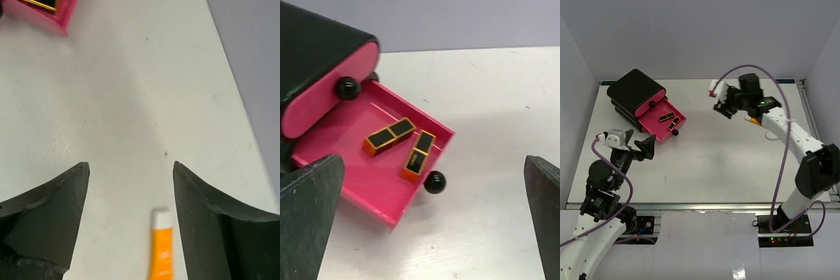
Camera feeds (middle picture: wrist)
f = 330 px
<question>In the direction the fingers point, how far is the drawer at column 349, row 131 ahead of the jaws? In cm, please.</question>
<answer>18.1</answer>
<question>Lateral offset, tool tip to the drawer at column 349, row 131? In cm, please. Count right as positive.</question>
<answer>-11.7</answer>
